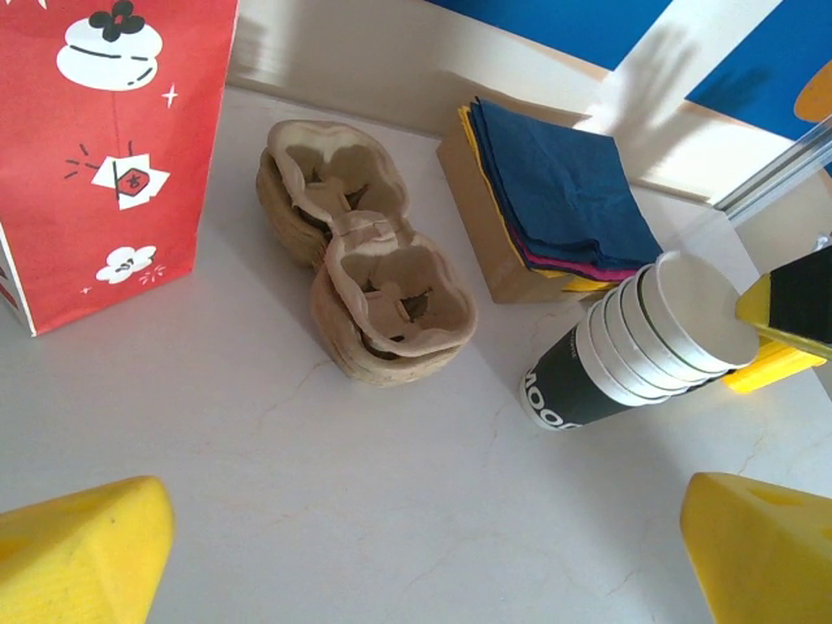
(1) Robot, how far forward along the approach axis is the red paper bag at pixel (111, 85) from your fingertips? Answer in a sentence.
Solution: Along where the gripper points, the separation between its tips and the red paper bag at pixel (111, 85) is 6.4 in.
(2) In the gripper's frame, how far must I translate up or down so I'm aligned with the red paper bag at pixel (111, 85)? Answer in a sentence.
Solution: The TCP, moving up or down in the end effector's frame to center on the red paper bag at pixel (111, 85), needs to go 2.6 in up.
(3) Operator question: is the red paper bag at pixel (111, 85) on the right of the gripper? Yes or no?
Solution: no
